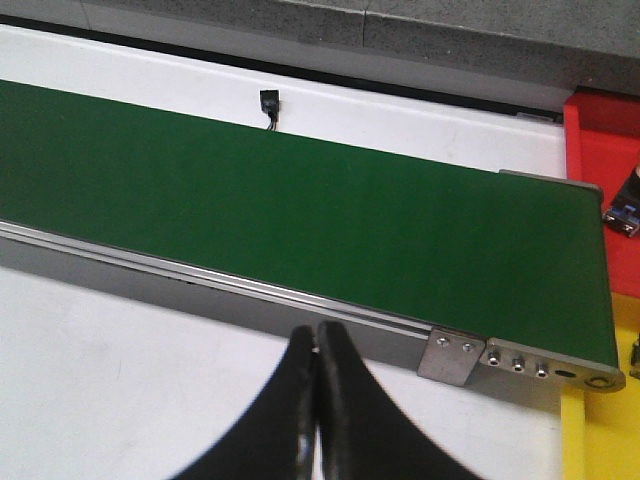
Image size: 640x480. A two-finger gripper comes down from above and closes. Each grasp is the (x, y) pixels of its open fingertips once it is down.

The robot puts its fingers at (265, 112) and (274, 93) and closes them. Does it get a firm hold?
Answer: No

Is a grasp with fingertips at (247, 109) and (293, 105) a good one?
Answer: Yes

